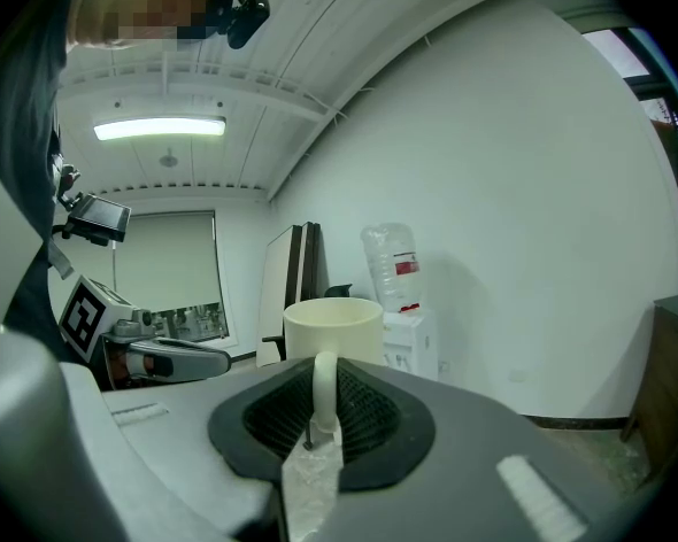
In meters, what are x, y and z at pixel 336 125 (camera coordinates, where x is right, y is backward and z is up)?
(-0.012, -1.542, 1.548)

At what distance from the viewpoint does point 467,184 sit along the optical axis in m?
0.813

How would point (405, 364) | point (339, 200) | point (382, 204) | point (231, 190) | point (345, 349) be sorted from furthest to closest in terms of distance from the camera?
point (231, 190) → point (339, 200) → point (382, 204) → point (405, 364) → point (345, 349)

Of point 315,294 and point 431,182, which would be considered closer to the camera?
point 431,182

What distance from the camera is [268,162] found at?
2.104m

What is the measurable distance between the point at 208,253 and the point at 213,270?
0.280 metres

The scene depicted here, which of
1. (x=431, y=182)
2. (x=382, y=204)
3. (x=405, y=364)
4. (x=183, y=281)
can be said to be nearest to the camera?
(x=405, y=364)

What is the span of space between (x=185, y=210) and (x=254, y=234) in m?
1.186

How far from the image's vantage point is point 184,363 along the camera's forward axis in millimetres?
119

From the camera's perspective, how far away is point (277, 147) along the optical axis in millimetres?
1863

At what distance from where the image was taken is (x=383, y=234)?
0.816 metres

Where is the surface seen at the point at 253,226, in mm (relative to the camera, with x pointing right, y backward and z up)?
(-1406, -2634, 739)

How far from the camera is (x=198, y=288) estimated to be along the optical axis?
83.59 inches

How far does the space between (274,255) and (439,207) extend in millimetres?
1817

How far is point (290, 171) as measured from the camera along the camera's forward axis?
85.01 inches

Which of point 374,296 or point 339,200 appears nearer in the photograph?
point 374,296

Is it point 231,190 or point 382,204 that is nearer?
point 382,204

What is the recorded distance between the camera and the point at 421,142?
0.964 metres

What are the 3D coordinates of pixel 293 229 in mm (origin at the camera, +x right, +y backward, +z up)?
(-479, -1778, 448)

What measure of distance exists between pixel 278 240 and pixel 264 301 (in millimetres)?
790

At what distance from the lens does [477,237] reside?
2.670ft

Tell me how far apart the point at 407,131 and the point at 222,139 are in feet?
6.224

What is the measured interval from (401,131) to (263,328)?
2411 mm
